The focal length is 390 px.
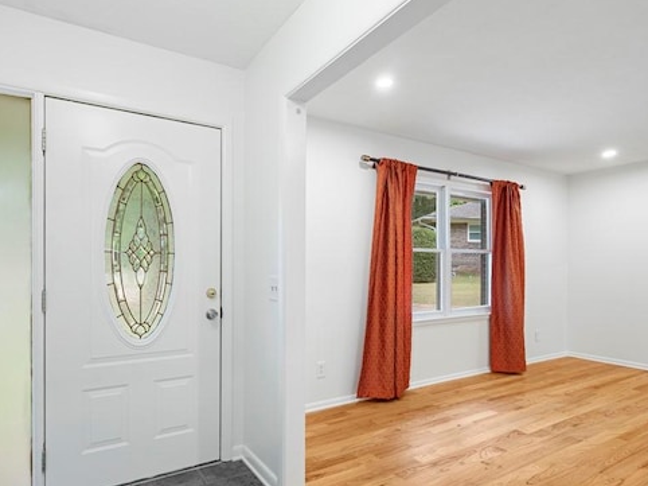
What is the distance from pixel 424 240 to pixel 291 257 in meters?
2.49

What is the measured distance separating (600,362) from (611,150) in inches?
104

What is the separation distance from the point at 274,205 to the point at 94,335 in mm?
1204

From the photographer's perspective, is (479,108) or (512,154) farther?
(512,154)

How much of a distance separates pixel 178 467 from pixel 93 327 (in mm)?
971

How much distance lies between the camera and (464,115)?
11.3 feet

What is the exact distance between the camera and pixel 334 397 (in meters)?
3.37

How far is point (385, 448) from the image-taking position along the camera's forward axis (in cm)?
255

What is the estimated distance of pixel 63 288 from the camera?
1.89 m

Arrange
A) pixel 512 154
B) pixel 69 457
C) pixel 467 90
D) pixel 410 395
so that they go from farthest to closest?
pixel 512 154
pixel 410 395
pixel 467 90
pixel 69 457

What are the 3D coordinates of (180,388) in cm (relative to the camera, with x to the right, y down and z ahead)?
(-86, 87, 218)

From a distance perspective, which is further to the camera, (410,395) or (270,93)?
(410,395)

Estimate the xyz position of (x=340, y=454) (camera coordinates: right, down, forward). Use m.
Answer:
(0.11, 1.40, 2.46)

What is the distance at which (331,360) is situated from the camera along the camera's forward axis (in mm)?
3384

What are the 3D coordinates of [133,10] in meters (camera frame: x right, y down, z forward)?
(-0.96, -1.16, 1.96)

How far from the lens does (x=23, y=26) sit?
6.25ft

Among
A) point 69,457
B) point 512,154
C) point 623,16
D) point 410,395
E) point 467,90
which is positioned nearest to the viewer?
point 69,457

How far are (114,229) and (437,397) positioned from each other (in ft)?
10.2

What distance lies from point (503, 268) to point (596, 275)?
1.60 meters

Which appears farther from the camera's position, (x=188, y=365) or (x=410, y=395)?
(x=410, y=395)

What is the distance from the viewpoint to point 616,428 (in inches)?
120

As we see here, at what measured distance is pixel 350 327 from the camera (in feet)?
11.6

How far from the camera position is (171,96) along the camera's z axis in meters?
2.28
